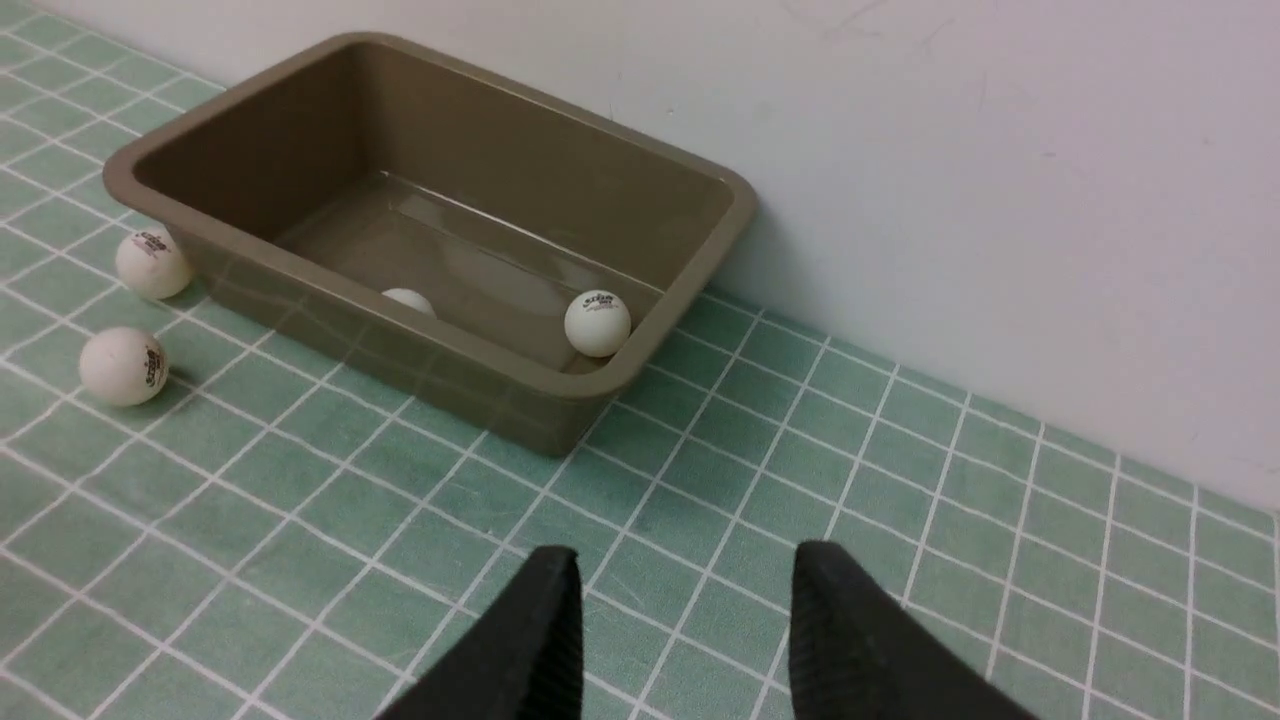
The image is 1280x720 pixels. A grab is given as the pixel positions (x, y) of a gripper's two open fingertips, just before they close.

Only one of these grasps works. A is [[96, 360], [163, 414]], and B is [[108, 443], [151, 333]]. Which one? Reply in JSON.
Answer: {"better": "A", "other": "blocked"}

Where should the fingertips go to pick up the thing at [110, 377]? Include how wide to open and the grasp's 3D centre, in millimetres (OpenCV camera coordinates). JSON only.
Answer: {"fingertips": [[65, 374], [197, 394]], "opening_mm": 67, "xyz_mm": [-275, 4, 475]}

